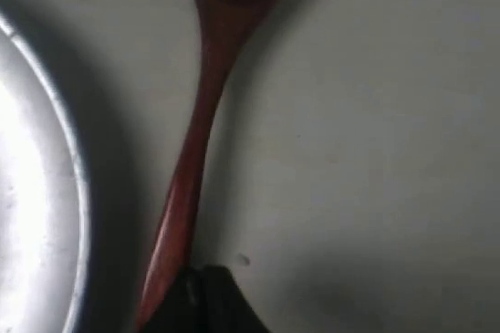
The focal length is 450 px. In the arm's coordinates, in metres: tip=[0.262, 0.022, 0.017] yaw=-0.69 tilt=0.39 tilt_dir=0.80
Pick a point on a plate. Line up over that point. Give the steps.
Plate: pixel (2, 202)
Going straight down, the gripper lands at: (199, 274)
Offset right in the image ≈ -0.067 m
Offset up in the image ≈ 0.023 m
Image right, in the arm's axes = (cos(yaw), sin(yaw)) = (cos(-0.69), sin(-0.69)) = (0.771, -0.637)
Image up, in the arm's axes = (-sin(yaw), cos(yaw)) = (0.637, 0.771)
Move = offset right × image right + offset up × image up = -0.067 × (0.771, -0.637) + 0.023 × (0.637, 0.771) = (-0.037, 0.060) m
New position = tip + move = (0.262, 0.022) + (-0.037, 0.060) = (0.225, 0.082) m
Length of the move = √((-0.037)² + 0.060²) = 0.070 m
Lined up before moving (within 0.02 m)? 0.070 ≥ 0.02, so no
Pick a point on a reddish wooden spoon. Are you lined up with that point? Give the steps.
Reddish wooden spoon: pixel (233, 5)
Going straight down, the gripper lands at: (199, 274)
Offset right in the image ≈ 0.010 m
Offset up in the image ≈ 0.094 m
Image right, in the arm's axes = (cos(yaw), sin(yaw)) = (cos(-0.69), sin(-0.69)) = (0.771, -0.637)
Image up, in the arm's axes = (-sin(yaw), cos(yaw)) = (0.637, 0.771)
Move = offset right × image right + offset up × image up = 0.010 × (0.771, -0.637) + 0.094 × (0.637, 0.771) = (0.068, 0.066) m
New position = tip + move = (0.262, 0.022) + (0.068, 0.066) = (0.330, 0.088) m
Length of the move = √(0.068² + 0.066²) = 0.095 m
Lined up (within 0.02 m)? 0.095 ≥ 0.02, so no
